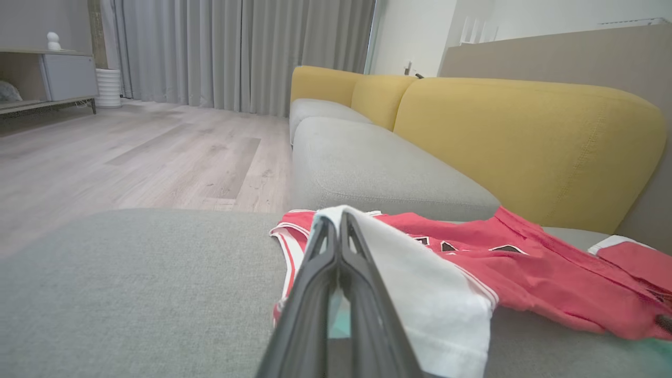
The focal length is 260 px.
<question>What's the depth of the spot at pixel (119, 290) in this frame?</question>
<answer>about 22 cm</answer>
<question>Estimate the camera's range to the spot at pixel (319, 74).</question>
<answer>about 267 cm</answer>
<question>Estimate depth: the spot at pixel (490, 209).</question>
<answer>about 67 cm</answer>
